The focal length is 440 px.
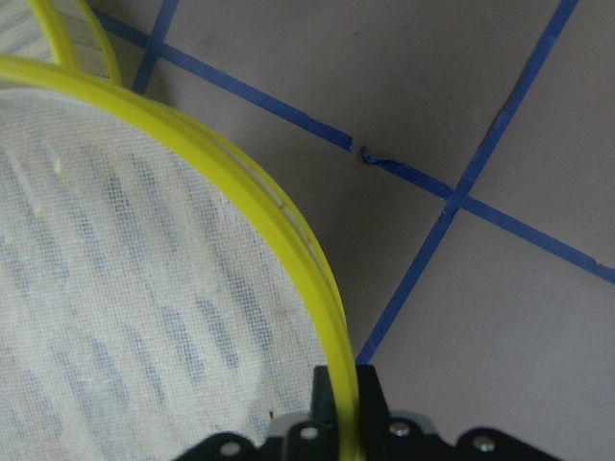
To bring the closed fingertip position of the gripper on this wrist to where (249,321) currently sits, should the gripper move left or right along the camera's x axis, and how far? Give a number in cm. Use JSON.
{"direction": "left", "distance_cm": 3.3}

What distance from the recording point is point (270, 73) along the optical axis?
1.000 feet

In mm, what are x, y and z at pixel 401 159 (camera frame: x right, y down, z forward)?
(61, -47, 309)

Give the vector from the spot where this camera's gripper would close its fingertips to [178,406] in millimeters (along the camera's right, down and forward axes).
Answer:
(-60, 5, 2)

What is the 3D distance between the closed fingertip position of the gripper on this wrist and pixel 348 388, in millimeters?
38

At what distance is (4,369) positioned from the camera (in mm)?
158

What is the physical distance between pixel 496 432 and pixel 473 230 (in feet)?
0.73

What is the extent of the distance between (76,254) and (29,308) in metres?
0.03

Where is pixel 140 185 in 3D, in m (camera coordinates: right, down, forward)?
(-0.056, -0.014, 0.145)

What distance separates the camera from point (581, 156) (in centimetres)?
29.7

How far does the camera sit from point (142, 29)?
0.31 m

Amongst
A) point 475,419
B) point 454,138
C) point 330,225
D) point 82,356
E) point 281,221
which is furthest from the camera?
point 475,419

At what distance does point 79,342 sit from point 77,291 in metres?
0.02

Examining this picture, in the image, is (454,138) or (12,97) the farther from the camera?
(454,138)

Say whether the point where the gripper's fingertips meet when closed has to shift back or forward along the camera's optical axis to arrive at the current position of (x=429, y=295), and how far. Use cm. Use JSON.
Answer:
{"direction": "forward", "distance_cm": 16.7}

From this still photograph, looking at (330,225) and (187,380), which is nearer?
(187,380)

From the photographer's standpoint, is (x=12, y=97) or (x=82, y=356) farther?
(x=82, y=356)

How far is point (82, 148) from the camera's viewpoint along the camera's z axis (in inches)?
5.55

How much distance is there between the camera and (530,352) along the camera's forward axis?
1.076ft

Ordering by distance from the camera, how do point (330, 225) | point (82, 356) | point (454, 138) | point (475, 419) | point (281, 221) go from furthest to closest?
point (475, 419), point (330, 225), point (454, 138), point (82, 356), point (281, 221)

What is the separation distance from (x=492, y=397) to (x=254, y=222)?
0.30 meters

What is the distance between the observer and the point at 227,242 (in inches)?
5.88

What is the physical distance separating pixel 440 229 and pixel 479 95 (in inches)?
3.68

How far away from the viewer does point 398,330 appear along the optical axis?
0.34 meters

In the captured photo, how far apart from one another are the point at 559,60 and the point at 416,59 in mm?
91

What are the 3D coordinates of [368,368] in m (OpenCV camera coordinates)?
(0.019, 0.049, 0.154)

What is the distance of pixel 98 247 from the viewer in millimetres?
151
